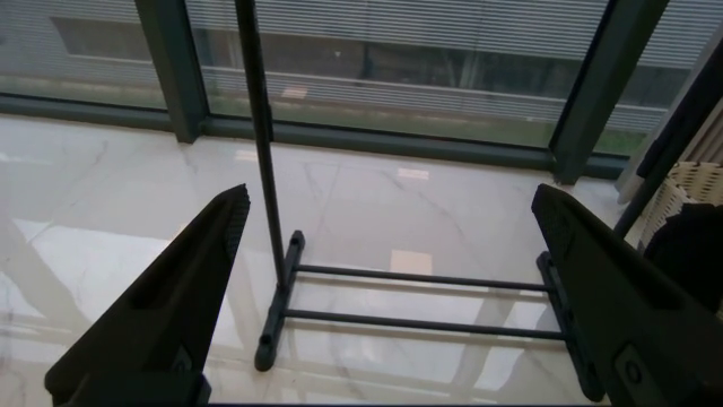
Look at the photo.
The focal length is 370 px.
How far into the scene is point column 18, row 59, counting from the camera?
[1] 2.92 m [2] 1.45 m
[2]
Q: distance between point column 436, row 36 and point column 501, row 305?
[1] 0.63 m [2] 0.89 m [3] 0.45 m [4] 0.32 m
[2]
Say whether point column 107, row 247 is located less than 2 m from the camera that shot this.
[1] No [2] Yes
[2]
Is point column 365, row 389 less than 1 m out from the lens?
[1] No [2] Yes
[2]
How far into the scene is point column 436, row 36, counting from the camera?
[1] 0.21 m [2] 0.69 m [3] 0.39 m [4] 1.24 m
[4]
Would you say point column 501, row 305 sits under 2 m away from the camera?
[1] Yes [2] No
[1]
At what distance from the camera does point column 205, row 63 appear?
[1] 5.80 m [2] 11.82 m [3] 1.40 m [4] 2.85 m
[3]
Depth reading at point column 301, row 174?
[1] 1.33 m [2] 3.77 m [3] 2.24 m [4] 0.79 m
[1]
